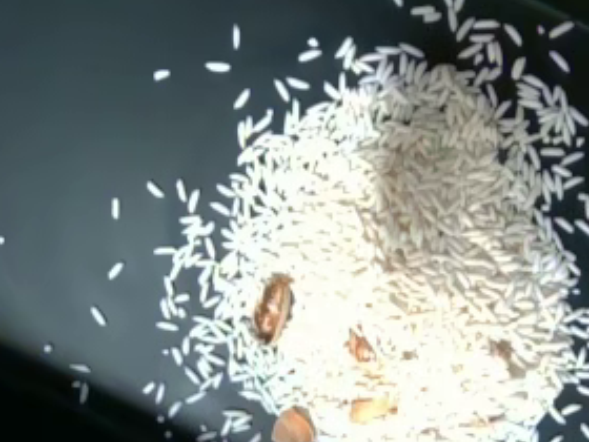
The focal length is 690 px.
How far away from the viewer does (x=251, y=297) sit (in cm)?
20.4

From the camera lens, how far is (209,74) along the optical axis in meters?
0.20

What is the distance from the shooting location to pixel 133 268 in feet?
0.69

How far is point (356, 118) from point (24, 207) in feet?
0.34

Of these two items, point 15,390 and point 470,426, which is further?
point 15,390

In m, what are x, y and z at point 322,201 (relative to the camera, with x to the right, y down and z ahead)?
(0.009, -0.006, 0.197)

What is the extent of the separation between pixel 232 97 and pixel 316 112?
0.03 m

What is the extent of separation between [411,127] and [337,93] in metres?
0.02

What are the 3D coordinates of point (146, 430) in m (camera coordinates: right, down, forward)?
(-0.046, 0.066, 0.217)

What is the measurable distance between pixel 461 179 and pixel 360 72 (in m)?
0.04

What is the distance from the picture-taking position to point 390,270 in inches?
7.64

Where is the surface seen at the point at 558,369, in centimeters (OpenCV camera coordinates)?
(7.8, 4.4, 19.3)

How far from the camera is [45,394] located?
220mm

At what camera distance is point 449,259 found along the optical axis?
19.1 centimetres

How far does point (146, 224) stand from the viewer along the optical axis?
20.8 cm

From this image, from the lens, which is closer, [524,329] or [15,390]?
[524,329]

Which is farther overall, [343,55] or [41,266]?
[41,266]

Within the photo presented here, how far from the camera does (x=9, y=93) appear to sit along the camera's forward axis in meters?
0.21

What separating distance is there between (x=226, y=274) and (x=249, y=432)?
0.05 metres

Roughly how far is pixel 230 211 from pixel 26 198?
0.06 metres

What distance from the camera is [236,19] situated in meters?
0.20
